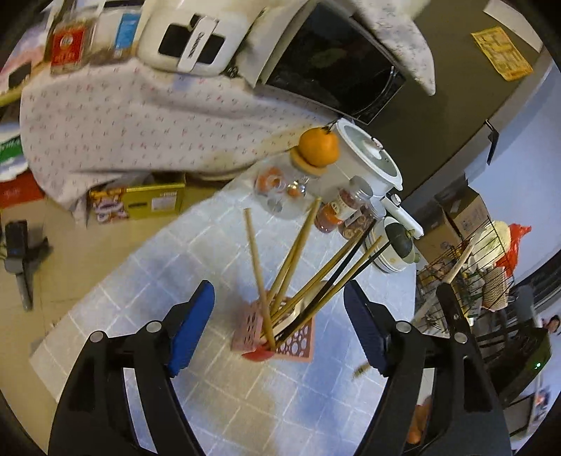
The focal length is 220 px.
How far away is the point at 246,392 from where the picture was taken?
0.246 m

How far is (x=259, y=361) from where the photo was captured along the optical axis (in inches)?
11.07

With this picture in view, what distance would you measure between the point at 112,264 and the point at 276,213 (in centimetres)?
46.0

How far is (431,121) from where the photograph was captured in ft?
1.986

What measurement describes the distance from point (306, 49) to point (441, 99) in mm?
607

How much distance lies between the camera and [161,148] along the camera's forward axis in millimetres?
451

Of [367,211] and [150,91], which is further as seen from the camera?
[367,211]

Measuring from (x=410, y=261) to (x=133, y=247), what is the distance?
2.530 feet

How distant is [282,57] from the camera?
34.8 centimetres

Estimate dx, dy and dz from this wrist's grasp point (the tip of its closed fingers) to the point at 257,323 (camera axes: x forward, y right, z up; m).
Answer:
(0.093, -0.025, -0.069)

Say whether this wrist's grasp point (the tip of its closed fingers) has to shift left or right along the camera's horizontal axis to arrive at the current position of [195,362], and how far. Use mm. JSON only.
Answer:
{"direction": "left", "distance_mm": 117}

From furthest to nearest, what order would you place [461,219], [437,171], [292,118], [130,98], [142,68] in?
[461,219], [437,171], [292,118], [130,98], [142,68]

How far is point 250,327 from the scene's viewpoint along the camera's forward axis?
0.792 ft

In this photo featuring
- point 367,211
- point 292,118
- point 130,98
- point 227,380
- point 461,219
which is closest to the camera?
point 227,380

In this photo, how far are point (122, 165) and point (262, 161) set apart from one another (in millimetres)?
369

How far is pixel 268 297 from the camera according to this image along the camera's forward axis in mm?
238

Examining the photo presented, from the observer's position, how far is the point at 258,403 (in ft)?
0.795

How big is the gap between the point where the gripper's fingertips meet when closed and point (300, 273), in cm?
29.1

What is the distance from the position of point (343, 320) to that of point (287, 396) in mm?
195

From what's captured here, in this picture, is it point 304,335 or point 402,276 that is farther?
point 402,276

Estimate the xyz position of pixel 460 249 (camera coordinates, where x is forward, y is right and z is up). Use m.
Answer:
(0.581, 0.658, -0.073)

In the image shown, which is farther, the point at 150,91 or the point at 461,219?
the point at 461,219

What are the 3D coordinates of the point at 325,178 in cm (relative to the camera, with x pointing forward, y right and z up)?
(51.5, 11.1, 12.7)

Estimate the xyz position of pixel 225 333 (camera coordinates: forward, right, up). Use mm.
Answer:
(284, -81, -153)

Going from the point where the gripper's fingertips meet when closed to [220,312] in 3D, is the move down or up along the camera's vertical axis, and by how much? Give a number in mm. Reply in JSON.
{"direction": "down", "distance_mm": 90}

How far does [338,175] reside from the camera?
486 millimetres

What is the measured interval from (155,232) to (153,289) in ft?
1.163
